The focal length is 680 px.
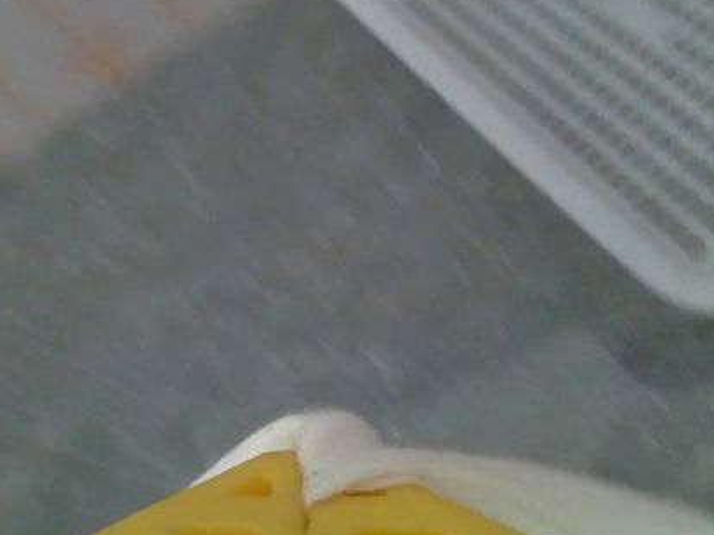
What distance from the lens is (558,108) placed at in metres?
0.40

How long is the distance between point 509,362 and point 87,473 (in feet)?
0.90

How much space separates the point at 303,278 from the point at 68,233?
201 millimetres

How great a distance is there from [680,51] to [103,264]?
0.39m

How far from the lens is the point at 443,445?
0.37 meters

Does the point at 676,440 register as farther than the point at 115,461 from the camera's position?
No

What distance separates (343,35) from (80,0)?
187 millimetres

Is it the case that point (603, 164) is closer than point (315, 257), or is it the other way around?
point (603, 164)

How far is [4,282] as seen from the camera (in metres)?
0.50

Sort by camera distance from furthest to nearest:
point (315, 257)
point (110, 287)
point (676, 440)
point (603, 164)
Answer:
point (110, 287)
point (315, 257)
point (603, 164)
point (676, 440)

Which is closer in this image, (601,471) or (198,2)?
(601,471)

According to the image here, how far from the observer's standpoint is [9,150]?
21.29 inches

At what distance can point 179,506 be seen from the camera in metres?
0.07

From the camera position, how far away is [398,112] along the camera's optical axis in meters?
0.44

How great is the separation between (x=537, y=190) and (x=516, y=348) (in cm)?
9.1

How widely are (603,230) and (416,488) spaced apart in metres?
0.21

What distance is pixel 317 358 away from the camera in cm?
40.4

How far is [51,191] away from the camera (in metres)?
0.52

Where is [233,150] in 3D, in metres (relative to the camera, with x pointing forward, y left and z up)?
(0.471, 0.087, 0.083)

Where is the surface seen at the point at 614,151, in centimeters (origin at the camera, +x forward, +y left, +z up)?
(37.7, -14.0, 6.3)

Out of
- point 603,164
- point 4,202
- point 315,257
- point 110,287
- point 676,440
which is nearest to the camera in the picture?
point 676,440

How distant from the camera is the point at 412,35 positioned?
32.3 cm

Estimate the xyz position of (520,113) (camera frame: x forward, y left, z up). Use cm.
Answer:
(40.3, -9.6, 9.1)
